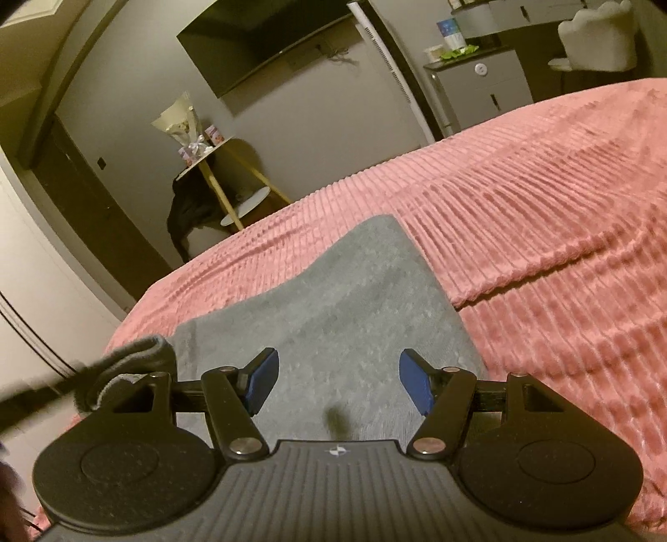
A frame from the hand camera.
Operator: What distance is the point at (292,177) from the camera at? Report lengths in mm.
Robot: 1973
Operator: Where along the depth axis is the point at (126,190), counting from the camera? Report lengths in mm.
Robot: 2124
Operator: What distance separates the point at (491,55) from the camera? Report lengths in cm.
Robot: 98.1
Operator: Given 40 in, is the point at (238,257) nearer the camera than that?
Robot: Yep.
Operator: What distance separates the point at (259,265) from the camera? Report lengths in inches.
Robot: 17.5
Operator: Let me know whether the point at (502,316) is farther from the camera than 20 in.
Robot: Nope.
